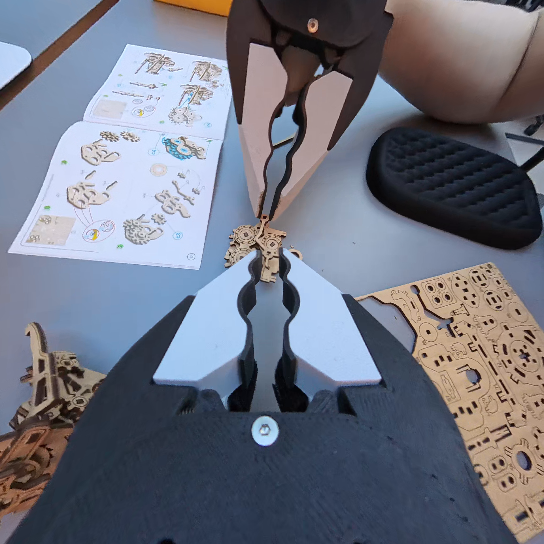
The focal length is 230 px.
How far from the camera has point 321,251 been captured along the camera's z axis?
0.675ft

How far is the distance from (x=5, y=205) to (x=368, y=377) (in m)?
0.285

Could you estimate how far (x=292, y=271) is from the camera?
0.361 feet

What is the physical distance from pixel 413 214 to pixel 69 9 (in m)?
0.521

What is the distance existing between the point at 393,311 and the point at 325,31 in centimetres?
19.3

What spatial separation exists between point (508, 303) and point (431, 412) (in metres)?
0.226

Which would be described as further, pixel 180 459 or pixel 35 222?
pixel 35 222

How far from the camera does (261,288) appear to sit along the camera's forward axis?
0.185 meters

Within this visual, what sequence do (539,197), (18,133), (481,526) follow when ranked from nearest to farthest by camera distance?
(481,526), (18,133), (539,197)

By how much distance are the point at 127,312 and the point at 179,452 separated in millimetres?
146

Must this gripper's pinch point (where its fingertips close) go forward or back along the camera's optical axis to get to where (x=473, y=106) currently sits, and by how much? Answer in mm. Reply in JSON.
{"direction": "forward", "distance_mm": 123}

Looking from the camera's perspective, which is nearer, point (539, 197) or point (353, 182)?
point (353, 182)

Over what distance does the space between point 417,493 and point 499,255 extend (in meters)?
0.280

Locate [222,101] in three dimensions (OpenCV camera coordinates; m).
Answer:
(-0.058, -0.202, 0.270)

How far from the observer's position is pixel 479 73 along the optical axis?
24.9 centimetres

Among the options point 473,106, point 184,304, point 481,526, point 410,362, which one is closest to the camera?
point 481,526

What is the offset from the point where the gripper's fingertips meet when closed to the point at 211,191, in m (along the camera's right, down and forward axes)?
(-0.056, -0.061, 0.061)

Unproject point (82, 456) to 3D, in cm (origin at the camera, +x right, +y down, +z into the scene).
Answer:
(-4.2, 4.0, 5.0)

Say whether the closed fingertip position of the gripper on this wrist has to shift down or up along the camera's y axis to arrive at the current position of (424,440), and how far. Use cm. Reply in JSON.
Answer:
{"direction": "down", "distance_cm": 5.2}

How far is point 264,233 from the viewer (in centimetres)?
19.2

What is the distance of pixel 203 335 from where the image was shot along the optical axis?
0.256 ft

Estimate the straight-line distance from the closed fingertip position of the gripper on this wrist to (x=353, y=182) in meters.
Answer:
0.151

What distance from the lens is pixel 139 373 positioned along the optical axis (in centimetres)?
6.6

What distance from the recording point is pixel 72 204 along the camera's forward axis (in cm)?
19.3

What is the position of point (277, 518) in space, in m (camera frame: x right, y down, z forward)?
(0.001, 0.042, 0.039)

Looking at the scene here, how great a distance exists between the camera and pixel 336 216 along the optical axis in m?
0.224

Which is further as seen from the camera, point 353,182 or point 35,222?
point 353,182
